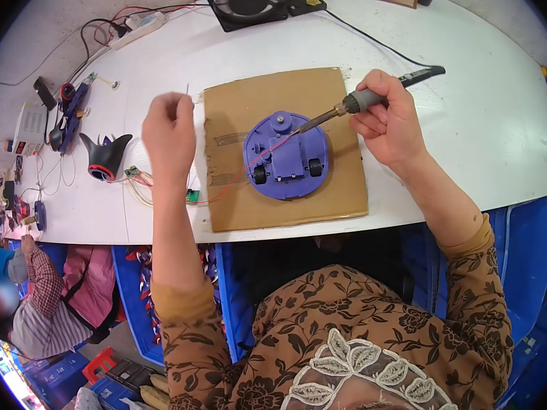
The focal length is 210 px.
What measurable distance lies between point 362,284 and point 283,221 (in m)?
0.206

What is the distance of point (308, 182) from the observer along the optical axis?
260 millimetres

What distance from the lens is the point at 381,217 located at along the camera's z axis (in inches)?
10.59

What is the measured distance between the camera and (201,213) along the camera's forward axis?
0.298 metres

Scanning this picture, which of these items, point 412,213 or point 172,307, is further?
point 412,213

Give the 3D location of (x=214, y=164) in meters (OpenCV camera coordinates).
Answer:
(-0.084, -0.057, 0.288)

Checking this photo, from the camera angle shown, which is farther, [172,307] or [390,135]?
[172,307]

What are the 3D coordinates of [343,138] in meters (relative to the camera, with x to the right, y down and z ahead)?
(0.095, -0.090, 0.264)

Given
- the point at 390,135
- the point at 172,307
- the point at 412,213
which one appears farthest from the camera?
the point at 412,213

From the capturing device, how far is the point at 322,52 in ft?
0.872

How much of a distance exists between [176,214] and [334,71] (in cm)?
29.3

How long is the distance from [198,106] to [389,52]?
1.121 feet

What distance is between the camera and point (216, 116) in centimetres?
28.6

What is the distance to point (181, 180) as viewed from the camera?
21.4cm

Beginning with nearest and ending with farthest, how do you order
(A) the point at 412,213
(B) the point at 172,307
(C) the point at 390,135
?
(C) the point at 390,135 → (B) the point at 172,307 → (A) the point at 412,213

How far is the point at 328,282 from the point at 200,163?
0.289 metres

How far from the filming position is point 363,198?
10.46 inches

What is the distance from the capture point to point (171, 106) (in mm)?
215

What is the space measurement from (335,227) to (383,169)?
0.108m

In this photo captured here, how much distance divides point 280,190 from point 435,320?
27.2 centimetres

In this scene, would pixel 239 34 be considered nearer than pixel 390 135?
No

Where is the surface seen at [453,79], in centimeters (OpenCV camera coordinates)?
(34.7, -24.7, 23.4)

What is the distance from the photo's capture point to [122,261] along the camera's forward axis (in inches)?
20.88
